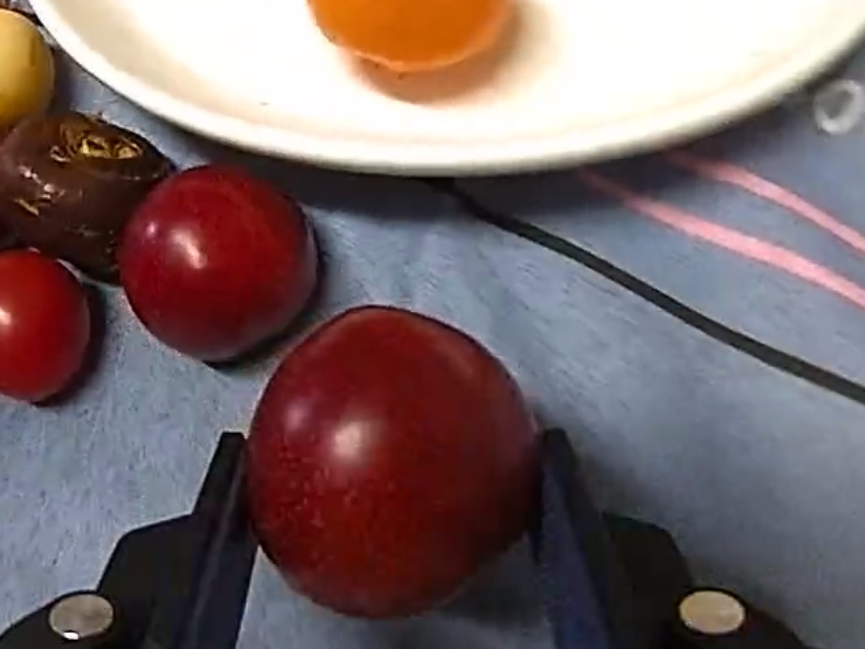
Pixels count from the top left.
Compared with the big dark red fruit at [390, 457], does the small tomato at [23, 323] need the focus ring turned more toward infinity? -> Yes.
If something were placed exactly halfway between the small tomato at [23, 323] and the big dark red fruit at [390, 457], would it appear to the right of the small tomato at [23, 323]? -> Yes.
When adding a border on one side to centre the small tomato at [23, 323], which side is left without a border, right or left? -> Right.
